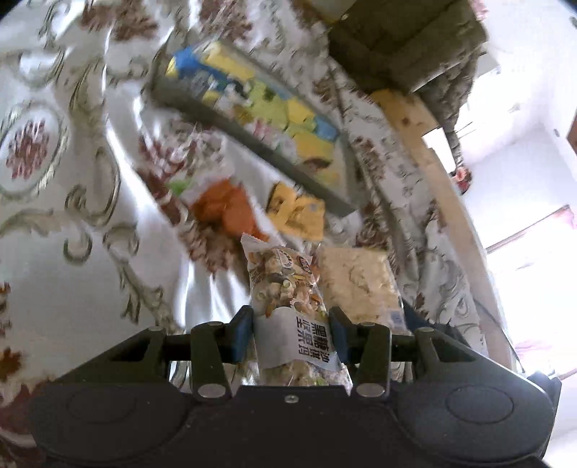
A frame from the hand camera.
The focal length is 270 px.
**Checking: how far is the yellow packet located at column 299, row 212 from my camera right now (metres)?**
~0.359 meters

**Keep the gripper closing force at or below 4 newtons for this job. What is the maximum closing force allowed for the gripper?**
4 newtons

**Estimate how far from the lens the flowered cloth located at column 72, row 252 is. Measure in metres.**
~0.118 meters

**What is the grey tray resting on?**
The patterned cloth.

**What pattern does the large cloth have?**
It has dark flowers and curling scrolls on a pale background.

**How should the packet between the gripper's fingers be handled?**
Hold it gently so it isn't crushed.

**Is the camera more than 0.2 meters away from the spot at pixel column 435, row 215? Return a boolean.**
true

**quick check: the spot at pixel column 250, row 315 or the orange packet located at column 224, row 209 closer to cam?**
the spot at pixel column 250, row 315

